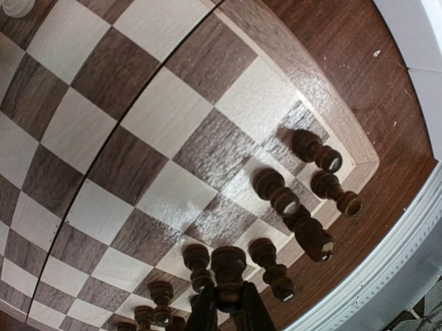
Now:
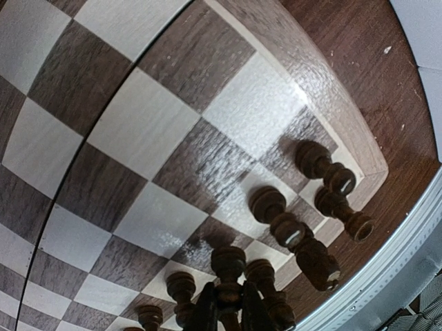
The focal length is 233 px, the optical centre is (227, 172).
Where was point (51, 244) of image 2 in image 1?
[77, 217]
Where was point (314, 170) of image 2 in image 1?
[308, 154]
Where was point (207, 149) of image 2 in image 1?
[218, 134]
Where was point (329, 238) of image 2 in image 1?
[327, 222]
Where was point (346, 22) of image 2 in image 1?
[337, 30]
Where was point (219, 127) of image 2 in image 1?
[228, 116]
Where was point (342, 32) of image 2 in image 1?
[333, 38]
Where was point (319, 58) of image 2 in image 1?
[310, 61]
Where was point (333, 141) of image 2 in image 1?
[325, 131]
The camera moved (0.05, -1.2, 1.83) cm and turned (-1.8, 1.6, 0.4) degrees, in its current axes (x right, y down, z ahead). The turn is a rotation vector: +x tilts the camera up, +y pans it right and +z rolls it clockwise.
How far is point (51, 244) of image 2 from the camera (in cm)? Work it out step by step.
Match in image 1: (77, 217)
Lens distortion: too large to triangulate
Depth ~ 8.2 cm
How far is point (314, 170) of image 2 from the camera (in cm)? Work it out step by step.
Match in image 1: (308, 154)
Lens distortion: too large to triangulate
Depth ~ 9.0 cm
